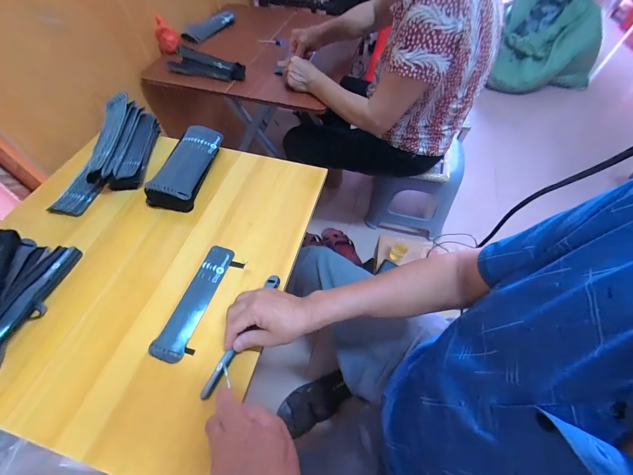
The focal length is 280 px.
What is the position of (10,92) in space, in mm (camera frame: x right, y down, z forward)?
(-635, -301, 588)

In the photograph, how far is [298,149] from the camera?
2.967ft

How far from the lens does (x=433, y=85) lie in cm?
59.8

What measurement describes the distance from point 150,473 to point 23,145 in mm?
719

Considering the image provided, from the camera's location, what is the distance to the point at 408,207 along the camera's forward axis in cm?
104.2

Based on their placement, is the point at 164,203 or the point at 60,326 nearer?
the point at 60,326

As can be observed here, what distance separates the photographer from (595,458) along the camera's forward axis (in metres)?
0.151

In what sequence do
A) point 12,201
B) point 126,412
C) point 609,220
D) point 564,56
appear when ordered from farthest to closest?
point 564,56 > point 12,201 > point 126,412 > point 609,220

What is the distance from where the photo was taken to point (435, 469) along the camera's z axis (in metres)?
0.289

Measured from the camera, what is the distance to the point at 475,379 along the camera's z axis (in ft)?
0.922

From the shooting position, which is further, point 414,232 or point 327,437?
point 414,232

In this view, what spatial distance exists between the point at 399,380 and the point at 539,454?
0.262 meters

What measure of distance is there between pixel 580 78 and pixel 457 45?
2017 mm

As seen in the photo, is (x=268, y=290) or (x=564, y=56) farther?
(x=564, y=56)

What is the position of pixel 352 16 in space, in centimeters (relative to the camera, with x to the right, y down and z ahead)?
(9.8, -60.7, 77.9)

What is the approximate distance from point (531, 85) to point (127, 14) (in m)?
2.060

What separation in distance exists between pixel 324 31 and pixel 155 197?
0.652m

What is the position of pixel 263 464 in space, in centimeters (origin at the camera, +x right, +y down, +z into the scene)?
(-5.6, 24.1, 30.1)

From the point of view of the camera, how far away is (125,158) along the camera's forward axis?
1.934ft

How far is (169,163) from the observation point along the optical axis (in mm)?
585

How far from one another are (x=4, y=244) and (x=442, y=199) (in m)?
1.075

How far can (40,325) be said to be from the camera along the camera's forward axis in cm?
44.8

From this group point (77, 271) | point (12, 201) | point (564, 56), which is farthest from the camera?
point (564, 56)
